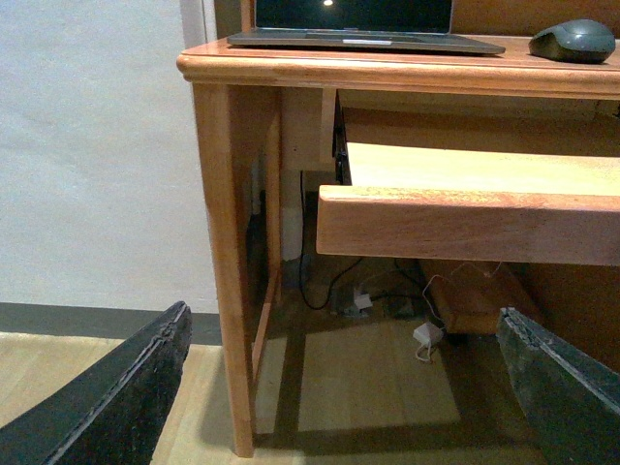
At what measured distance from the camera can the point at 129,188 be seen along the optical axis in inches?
29.88

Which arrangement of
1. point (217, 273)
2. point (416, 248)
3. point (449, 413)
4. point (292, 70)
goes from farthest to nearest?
1. point (449, 413)
2. point (217, 273)
3. point (292, 70)
4. point (416, 248)

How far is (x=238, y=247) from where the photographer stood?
0.51 m

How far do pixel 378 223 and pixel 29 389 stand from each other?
3.164ft

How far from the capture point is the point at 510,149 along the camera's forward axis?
1.355ft

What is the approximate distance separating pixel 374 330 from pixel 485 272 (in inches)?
13.94

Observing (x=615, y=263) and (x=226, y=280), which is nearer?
(x=615, y=263)

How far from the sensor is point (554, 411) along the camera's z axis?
0.263ft

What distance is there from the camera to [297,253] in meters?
1.07

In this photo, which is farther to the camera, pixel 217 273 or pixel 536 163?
pixel 217 273

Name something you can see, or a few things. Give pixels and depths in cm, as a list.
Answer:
- small white plug (423, 335): 97.0 cm

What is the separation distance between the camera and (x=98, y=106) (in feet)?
2.23

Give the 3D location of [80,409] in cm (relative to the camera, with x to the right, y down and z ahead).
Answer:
(-3.8, 2.8, 6.3)

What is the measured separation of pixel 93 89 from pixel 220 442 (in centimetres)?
70.9

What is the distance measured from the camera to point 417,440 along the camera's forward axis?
0.79m

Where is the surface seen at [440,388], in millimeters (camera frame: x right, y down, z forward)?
(300, 347, 884)

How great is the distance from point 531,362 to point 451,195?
0.640 feet

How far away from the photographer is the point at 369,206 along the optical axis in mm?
263
